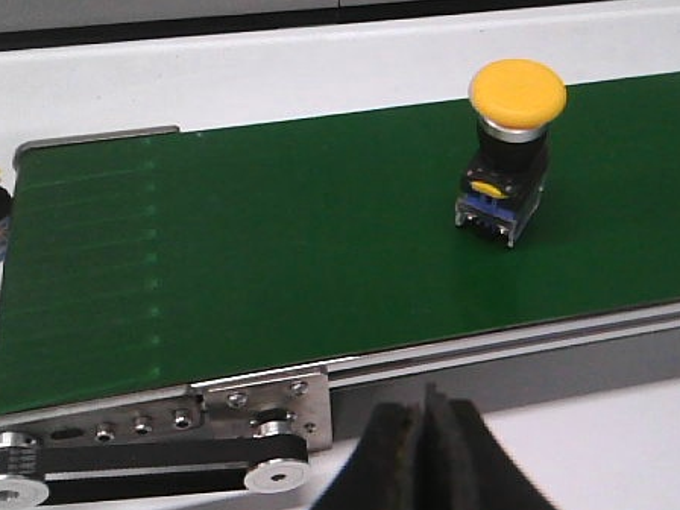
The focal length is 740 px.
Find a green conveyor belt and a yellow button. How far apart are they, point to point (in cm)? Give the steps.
Green conveyor belt: pixel (187, 257), depth ≈ 33.1 cm
Yellow button: pixel (518, 93), depth ≈ 28.2 cm
Offset in the image plane ≈ 15.3 cm
Depth offset = 33.1 - 28.2 = 4.9 cm
Distance = sqrt(offset in the image plane^2 + depth offset^2) = sqrt(15.3^2 + 4.9^2) = 16.1 cm
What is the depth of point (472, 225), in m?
0.345
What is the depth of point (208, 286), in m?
0.321
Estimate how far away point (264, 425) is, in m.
0.310
